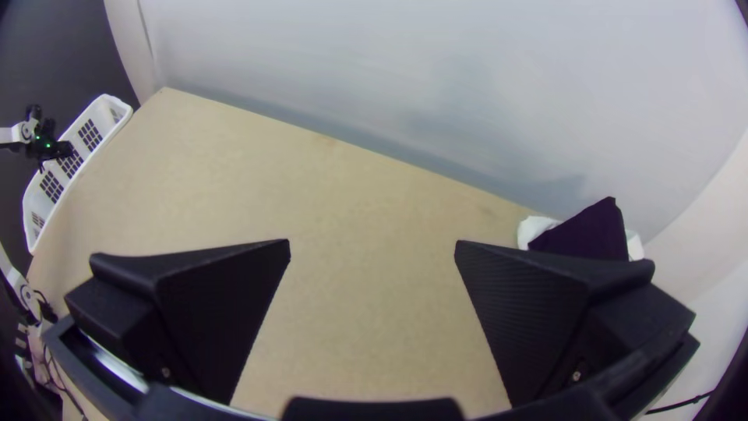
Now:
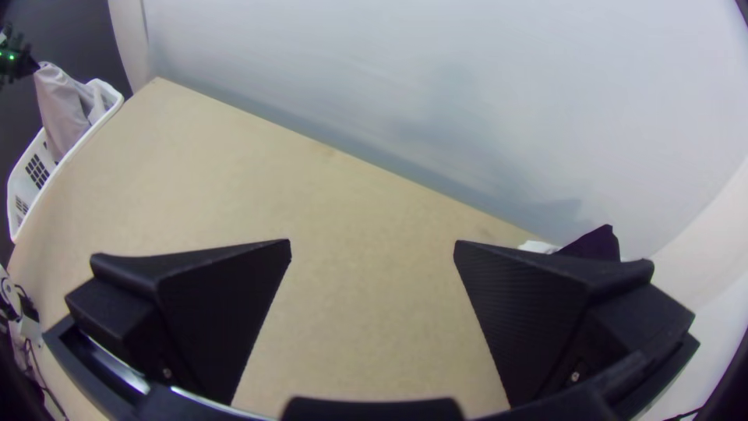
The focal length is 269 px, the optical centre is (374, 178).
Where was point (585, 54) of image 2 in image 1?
[572, 29]
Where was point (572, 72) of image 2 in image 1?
[561, 48]
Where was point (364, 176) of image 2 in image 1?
[364, 165]
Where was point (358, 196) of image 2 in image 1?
[359, 185]
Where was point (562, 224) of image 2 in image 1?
[568, 204]
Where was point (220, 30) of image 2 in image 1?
[219, 38]
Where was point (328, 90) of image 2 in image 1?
[327, 86]
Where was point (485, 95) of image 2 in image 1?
[477, 79]
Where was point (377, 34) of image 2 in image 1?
[368, 29]
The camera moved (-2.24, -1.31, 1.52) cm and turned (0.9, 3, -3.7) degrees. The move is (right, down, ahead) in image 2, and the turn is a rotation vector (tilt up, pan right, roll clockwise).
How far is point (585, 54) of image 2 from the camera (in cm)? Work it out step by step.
Same point in image 1: (572, 29)
Lens distortion: too large to triangulate
Depth ≈ 28.3 cm
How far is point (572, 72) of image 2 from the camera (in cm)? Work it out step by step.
Same point in image 1: (561, 48)
Lens distortion: too large to triangulate
Depth ≈ 31.5 cm
